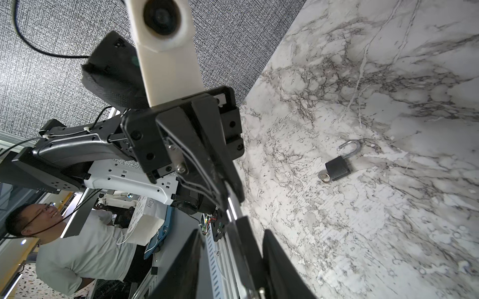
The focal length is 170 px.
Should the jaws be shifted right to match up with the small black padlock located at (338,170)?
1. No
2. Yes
2. Yes
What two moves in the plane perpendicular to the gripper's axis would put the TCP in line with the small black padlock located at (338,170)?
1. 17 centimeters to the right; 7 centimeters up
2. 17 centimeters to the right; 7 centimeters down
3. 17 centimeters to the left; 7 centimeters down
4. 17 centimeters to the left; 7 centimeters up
2. 17 centimeters to the right; 7 centimeters down
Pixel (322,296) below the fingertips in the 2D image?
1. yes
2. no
1. yes
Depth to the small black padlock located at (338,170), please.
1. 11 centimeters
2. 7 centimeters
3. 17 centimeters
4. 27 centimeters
4. 27 centimeters
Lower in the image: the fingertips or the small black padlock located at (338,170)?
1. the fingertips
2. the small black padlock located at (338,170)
1. the fingertips
